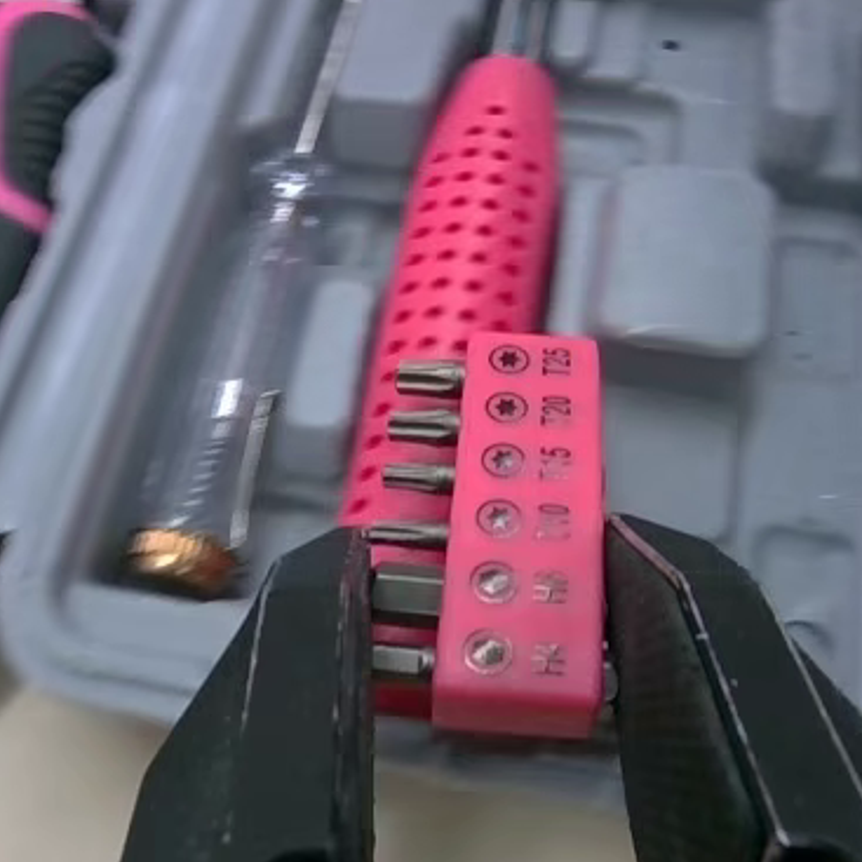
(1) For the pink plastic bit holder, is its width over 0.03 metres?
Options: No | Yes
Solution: No
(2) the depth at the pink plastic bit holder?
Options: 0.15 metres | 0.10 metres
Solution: 0.10 metres
